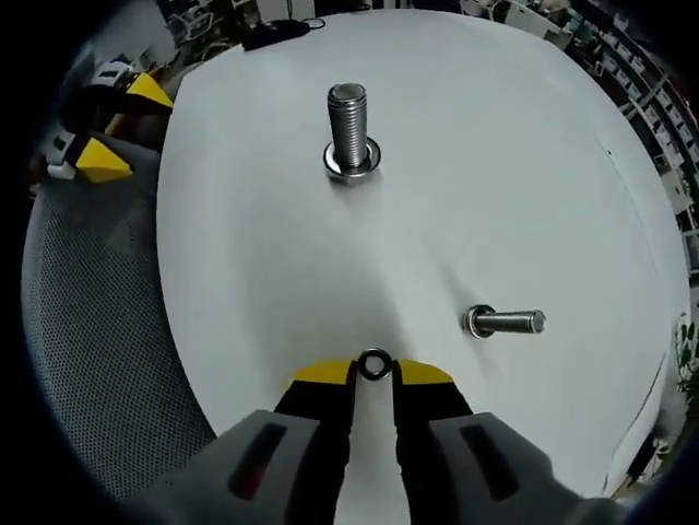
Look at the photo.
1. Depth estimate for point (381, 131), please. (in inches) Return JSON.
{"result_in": 6.3}
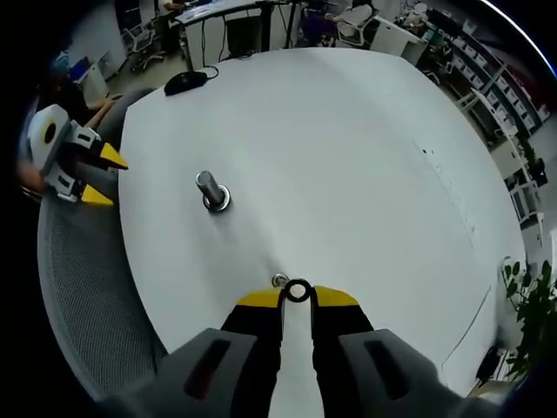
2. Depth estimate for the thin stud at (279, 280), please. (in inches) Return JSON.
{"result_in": 8.1}
